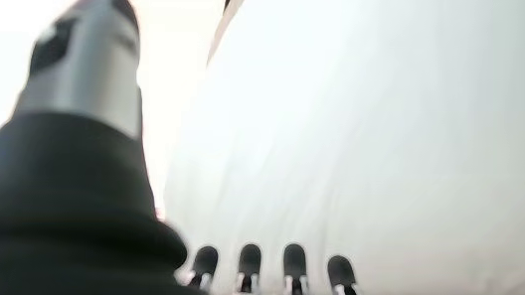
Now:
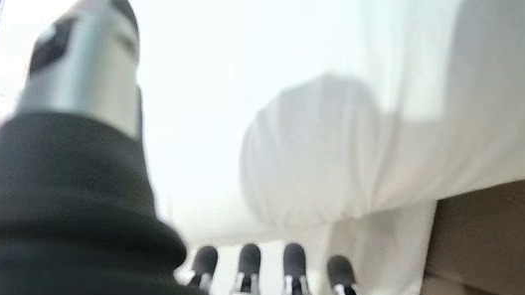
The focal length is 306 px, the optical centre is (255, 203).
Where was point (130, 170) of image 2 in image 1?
on the gripper
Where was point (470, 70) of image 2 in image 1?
out of view
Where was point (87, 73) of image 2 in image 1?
on the gripper
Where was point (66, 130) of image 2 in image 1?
on the gripper
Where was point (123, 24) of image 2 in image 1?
on the gripper
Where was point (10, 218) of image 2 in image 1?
on the gripper
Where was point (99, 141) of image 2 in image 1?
on the gripper
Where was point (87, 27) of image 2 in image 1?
on the gripper
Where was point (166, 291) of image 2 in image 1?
on the gripper
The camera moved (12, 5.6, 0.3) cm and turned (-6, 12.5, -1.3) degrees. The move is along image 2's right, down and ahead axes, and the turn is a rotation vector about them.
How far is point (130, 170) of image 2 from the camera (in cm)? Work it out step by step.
Same point in image 1: it moves with the camera, so can't triangulate
Depth ≈ 6.5 cm
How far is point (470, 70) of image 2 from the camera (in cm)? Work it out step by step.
Same point in image 1: out of view, so can't triangulate
Depth ≈ 21.0 cm
